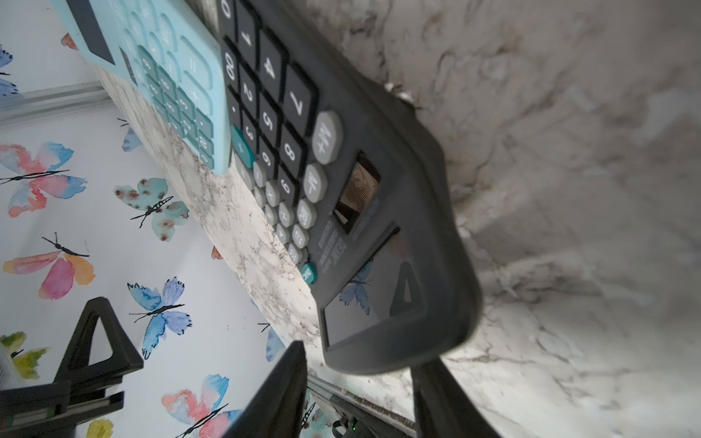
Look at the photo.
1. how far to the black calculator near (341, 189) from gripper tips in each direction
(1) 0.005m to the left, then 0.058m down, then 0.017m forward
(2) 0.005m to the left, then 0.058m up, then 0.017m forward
(2) 0.005m to the left, then 0.058m up, then 0.017m forward
